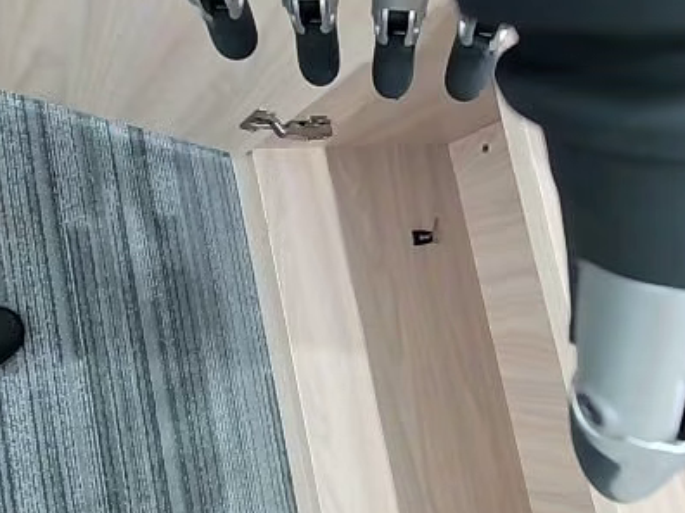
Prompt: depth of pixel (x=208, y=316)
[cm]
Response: Looks like 66.8 cm.

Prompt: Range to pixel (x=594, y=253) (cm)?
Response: It's 7.8 cm away.

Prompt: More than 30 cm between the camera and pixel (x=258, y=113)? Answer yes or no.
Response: Yes

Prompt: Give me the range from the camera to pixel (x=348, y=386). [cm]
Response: Roughly 67.6 cm.

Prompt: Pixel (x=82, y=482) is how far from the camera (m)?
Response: Roughly 0.578 m from the viewpoint.

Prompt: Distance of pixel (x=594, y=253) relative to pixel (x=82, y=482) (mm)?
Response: Approximately 627 mm.

